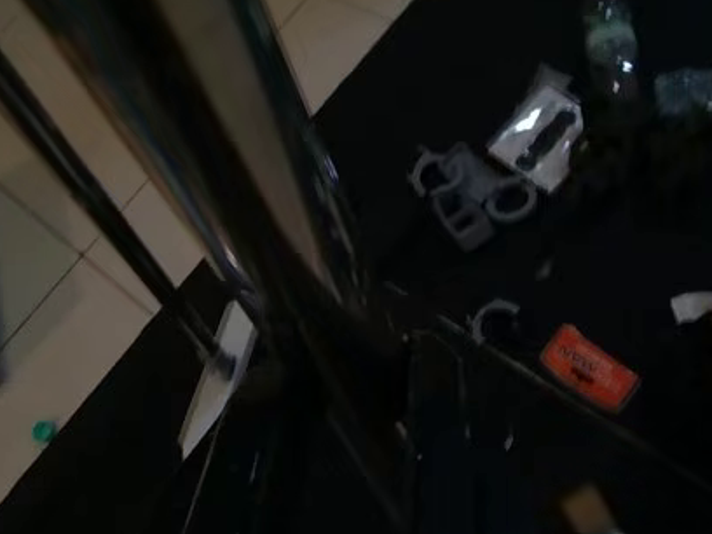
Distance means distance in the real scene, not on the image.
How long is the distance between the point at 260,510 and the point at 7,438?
33.99 inches

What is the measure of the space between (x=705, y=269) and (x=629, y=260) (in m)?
0.068

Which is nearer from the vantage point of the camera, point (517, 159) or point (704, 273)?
point (704, 273)

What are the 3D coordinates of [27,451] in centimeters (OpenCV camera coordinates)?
(-36.0, 20.3, 81.0)

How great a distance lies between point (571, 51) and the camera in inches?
30.06

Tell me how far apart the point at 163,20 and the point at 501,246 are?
2.128 feet

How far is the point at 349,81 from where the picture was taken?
0.853 meters

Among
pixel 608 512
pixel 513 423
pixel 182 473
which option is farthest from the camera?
pixel 513 423

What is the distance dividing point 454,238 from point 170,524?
641mm

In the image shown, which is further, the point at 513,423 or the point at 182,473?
the point at 513,423

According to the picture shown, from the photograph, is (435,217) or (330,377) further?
(435,217)

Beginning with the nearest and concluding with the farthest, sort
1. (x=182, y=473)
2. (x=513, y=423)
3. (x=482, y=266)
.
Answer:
(x=182, y=473), (x=513, y=423), (x=482, y=266)

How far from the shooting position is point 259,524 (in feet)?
0.231

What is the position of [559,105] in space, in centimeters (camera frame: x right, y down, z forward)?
(21.3, -16.9, 72.2)

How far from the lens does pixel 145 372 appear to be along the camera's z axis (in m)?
0.790

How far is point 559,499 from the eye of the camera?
582 mm

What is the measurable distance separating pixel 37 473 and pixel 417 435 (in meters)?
0.815

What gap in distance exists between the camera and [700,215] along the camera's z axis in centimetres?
63.7

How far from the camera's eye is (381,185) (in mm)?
773

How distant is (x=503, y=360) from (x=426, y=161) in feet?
0.766

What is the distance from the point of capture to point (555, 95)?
730mm

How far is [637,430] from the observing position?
58.2cm

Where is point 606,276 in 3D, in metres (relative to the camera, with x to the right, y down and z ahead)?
(0.236, 0.009, 0.645)
